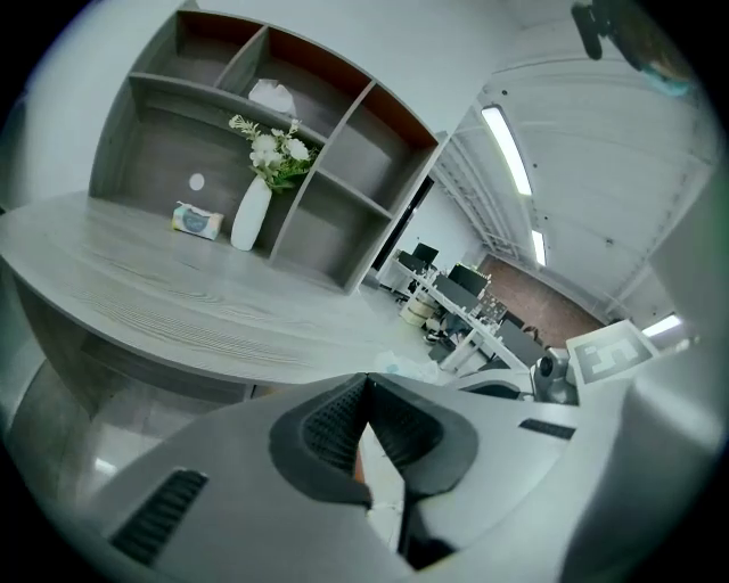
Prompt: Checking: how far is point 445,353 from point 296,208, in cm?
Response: 238.8

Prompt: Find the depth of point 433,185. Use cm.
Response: 318.6

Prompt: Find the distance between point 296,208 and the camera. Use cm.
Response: 46.6

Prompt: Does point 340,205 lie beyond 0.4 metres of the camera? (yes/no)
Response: yes

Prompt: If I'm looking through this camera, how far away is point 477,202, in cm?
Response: 306.3

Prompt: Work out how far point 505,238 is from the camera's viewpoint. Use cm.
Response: 347.6

